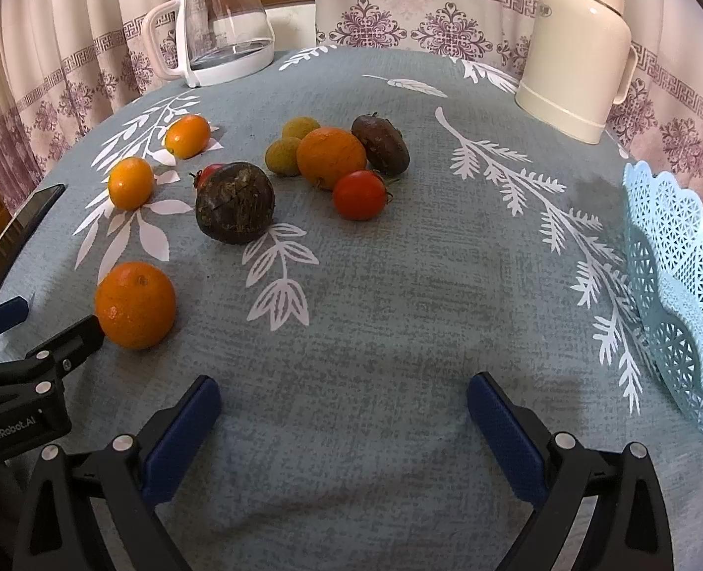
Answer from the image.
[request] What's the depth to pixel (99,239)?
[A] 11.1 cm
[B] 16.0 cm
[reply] [B]
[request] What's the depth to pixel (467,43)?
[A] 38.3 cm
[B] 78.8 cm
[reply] [A]
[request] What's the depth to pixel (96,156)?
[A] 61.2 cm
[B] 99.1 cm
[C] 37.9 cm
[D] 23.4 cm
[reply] [D]
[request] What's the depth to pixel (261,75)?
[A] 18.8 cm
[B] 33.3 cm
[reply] [B]
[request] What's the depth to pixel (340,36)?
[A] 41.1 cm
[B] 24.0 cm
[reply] [A]
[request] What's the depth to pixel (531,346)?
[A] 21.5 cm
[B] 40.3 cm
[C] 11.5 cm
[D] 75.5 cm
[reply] [C]
